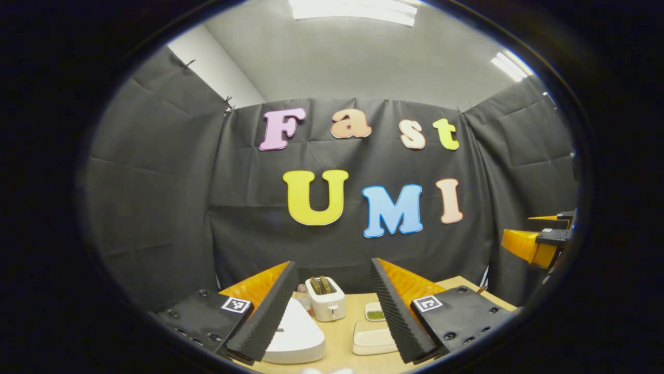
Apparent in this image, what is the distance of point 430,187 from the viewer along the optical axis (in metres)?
0.896

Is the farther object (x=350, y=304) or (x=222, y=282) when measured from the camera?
(x=222, y=282)

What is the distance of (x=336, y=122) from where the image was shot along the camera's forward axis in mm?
976

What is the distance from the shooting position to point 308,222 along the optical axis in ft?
2.894

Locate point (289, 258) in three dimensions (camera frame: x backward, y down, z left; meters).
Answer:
(-0.855, 0.458, 0.243)

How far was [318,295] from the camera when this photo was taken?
1.783 feet

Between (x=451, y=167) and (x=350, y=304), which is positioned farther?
(x=451, y=167)

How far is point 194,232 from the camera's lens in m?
0.682

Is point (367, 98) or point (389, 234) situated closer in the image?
point (389, 234)

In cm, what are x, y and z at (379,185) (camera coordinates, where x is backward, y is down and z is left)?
(-91.5, -1.7, -27.1)

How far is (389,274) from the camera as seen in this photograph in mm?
111

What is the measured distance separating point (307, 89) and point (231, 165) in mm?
2024

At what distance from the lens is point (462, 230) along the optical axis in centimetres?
81.4

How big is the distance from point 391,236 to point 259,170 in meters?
0.896

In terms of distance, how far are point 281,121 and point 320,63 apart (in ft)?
5.266

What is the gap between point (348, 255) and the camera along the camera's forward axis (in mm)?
860

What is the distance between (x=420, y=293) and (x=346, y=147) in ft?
3.108

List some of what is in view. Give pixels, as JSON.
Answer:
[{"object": "white rice cooker", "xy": [296, 335]}]
